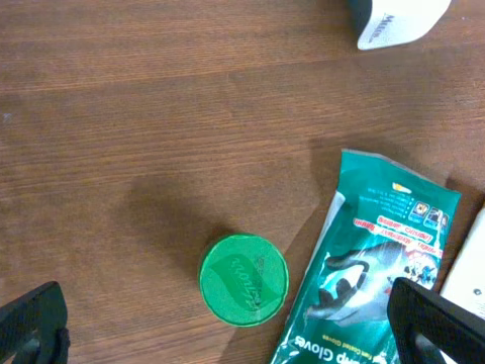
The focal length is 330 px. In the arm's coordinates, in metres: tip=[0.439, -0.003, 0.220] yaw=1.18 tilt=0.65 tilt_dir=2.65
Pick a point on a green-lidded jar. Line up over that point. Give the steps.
Green-lidded jar: pixel (243, 269)
Where the gripper would land: (210, 266)
Error right in the image ≈ 0.024 m
Error up in the image ≈ -0.001 m
Image right, in the arm's axes = (cos(yaw), sin(yaw)) = (cos(1.18), sin(1.18)) = (0.381, 0.925)
Image up, in the arm's axes = (-sin(yaw), cos(yaw)) = (-0.925, 0.381)
Move = error right × image right + error up × image up = 0.024 × (0.381, 0.925) + (-0.001) × (-0.925, 0.381) = (0.010, 0.022) m
Goal = tip + move = (0.439, -0.003) + (0.010, 0.022) = (0.449, 0.019) m
Length of the move = √(0.010² + 0.022²) = 0.024 m
Lined up before the move (within 0.02 m)? 0.024 ≥ 0.02, so no
